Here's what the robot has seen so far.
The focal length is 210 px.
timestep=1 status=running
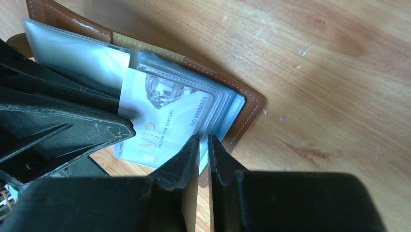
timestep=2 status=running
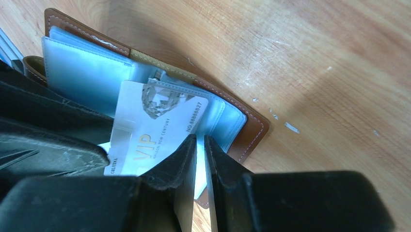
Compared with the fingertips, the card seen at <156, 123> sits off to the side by 2.5 centimeters to the left.
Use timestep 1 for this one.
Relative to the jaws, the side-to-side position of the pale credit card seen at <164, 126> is 2.0 centimeters to the left.
